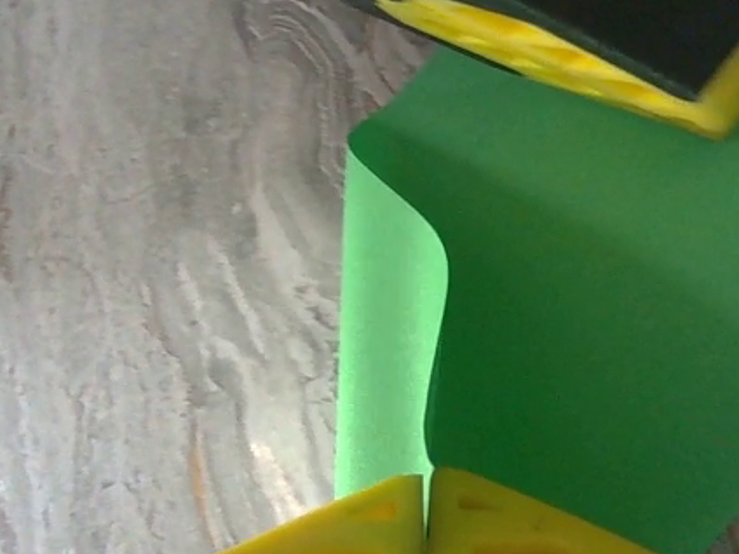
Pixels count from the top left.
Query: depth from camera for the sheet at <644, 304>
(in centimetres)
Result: 11.0 centimetres.
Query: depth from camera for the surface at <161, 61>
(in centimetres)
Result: 17.9 centimetres.
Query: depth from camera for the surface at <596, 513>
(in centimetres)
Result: 10.8 centimetres.
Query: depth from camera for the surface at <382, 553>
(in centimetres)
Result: 7.1 centimetres.
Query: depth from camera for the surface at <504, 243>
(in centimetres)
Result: 12.3 centimetres.
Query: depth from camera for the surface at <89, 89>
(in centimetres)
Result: 18.9 centimetres.
